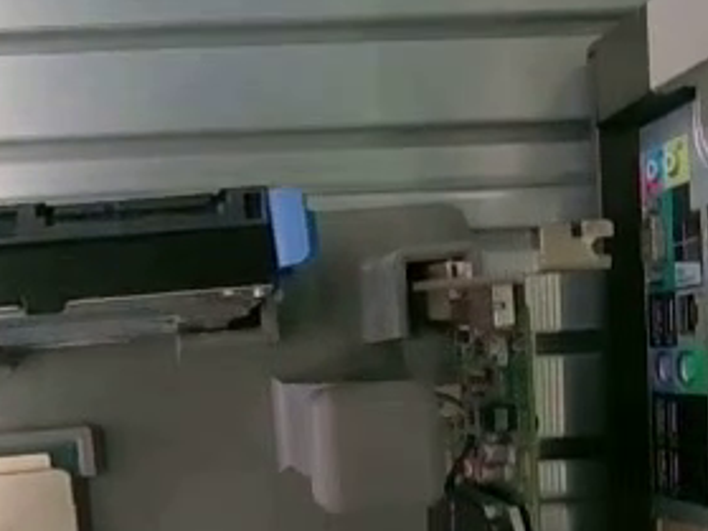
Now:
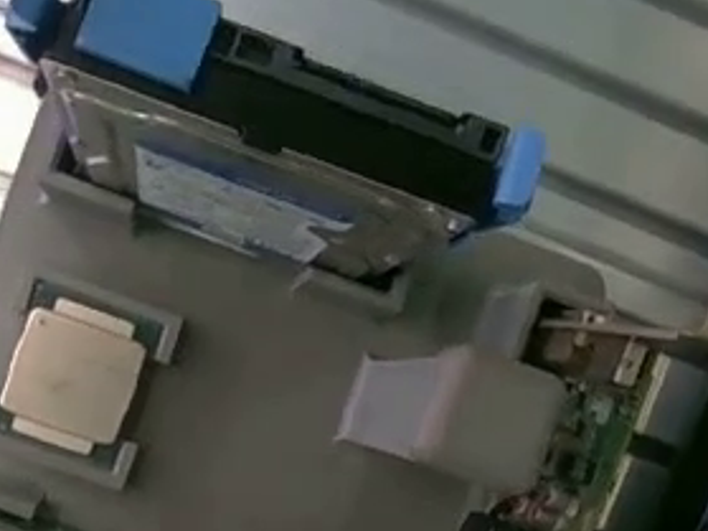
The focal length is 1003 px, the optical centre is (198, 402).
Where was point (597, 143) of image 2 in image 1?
[399, 85]
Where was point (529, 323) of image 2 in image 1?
[402, 294]
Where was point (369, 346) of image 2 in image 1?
[274, 369]
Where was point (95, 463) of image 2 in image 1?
out of view
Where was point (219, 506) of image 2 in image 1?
out of view
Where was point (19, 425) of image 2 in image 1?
out of view
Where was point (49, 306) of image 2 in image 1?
out of view
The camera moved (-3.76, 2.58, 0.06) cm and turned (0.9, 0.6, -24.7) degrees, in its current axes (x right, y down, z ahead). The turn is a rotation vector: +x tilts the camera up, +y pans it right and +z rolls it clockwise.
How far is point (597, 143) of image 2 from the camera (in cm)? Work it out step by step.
Same point in image 1: (399, 85)
Lens distortion: small
Without the rotation = (399, 85) rotated by (-0.9, -0.6, 24.7) degrees = (497, 212)
Shift in x = 497 - 597 = -100 px
Pixels from centre = 497 - 198 = 299 px
Depth = (focal length * move right - pixels from centre * move ahead) / shift = (1003 * (-3.76) - 299 * 0.06) / (-100) = (-3771.28 - 17.94) / (-100) = -3789.22 / (-100) = 37.9 cm
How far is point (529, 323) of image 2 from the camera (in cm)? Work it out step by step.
Same point in image 1: (402, 294)
Lens distortion: small
Without the rotation = (402, 294) rotated by (-0.9, -0.6, 24.7) degrees = (414, 402)
Shift in x = 414 - 529 = -115 px
Pixels from centre = 414 - 198 = 216 px
Depth = (focal length * move right - pixels from centre * move ahead) / shift = (1003 * (-3.76) - 216 * 0.06) / (-115) = (-3771.28 - 12.96) / (-115) = -3784.24 / (-115) = 32.9 cm
